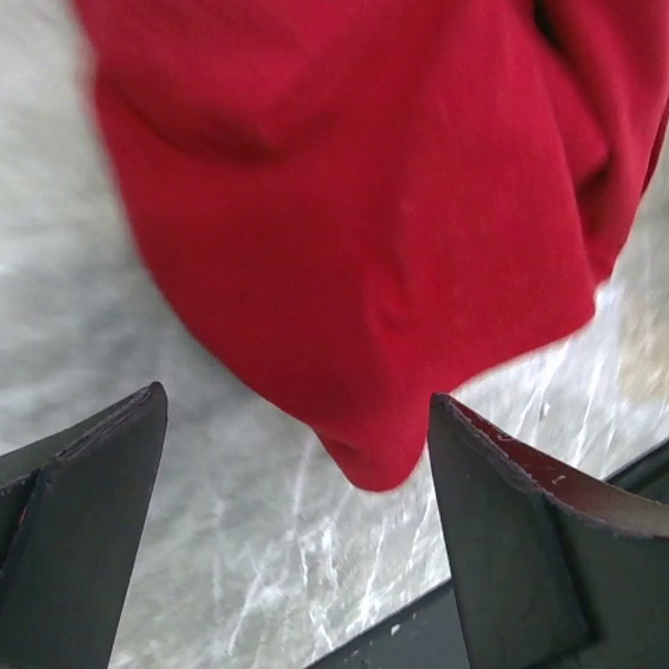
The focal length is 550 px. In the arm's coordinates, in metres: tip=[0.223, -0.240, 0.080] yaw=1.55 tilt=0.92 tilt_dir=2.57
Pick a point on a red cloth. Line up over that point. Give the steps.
Red cloth: at (382, 194)
Going straight down, the gripper lands at: (202, 364)
Offset right in the picture ≈ 0.051 m
Offset up in the picture ≈ 0.061 m
Picture right, in the arm's axes = (cos(yaw), sin(yaw)) = (cos(1.55), sin(1.55)) = (0.021, 1.000)
Picture up, in the arm's axes = (-sin(yaw), cos(yaw)) = (-1.000, 0.021)
Move = offset right × picture right + offset up × picture up = 0.051 × (0.021, 1.000) + 0.061 × (-1.000, 0.021) = (-0.060, 0.052) m
New position = tip + move = (0.223, -0.240) + (-0.060, 0.052) = (0.163, -0.188) m
Length of the move = √((-0.060)² + 0.052²) = 0.079 m
Already lined up (within 0.02 m)? 0.079 ≥ 0.02, so no
